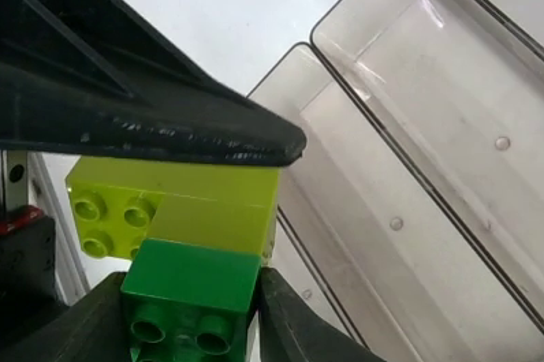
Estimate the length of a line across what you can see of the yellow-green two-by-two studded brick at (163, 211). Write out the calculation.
True size ≈ 6.2 cm
Endpoints: (71, 206), (274, 218)
Apparent size = √((274 - 71)² + (218 - 206)²) = 203 px
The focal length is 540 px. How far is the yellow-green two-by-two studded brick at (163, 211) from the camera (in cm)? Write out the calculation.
Depth = focal length × true size / apparent size = 540 × 6.2 / 203 = 16.5 cm
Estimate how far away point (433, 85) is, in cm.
34.0
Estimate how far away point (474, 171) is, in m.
0.319
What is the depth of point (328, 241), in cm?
37.5
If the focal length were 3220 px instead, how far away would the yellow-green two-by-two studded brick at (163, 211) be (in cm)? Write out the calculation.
Depth = focal length × true size / apparent size = 3220 × 6.2 / 203 = 98.3 cm
